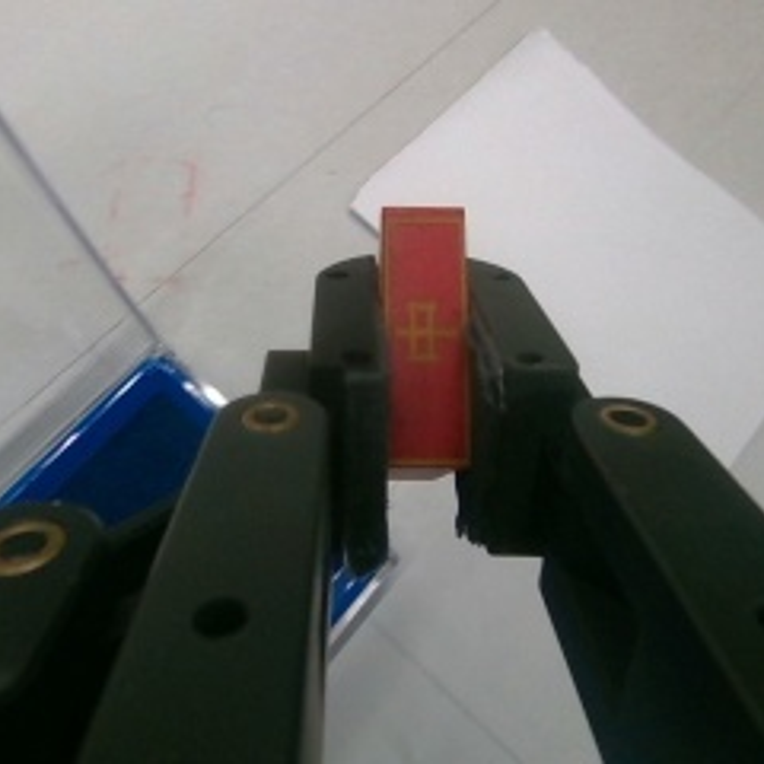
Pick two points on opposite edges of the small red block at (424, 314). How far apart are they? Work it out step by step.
Actual size ~ 3.9 cm
Edges: (424, 208), (424, 469)
Apparent size = 469 - 208 = 261 px
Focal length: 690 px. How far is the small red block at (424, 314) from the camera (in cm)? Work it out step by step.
Distance = focal length * actual size / apparent size = 690 * 3.9 / 261 = 10.3 cm
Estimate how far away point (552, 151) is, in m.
0.24
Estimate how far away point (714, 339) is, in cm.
22.4
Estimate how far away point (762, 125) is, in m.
0.26
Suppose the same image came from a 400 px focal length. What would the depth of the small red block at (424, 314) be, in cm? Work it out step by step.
Distance = focal length * actual size / apparent size = 400 * 3.9 / 261 = 6.0 cm
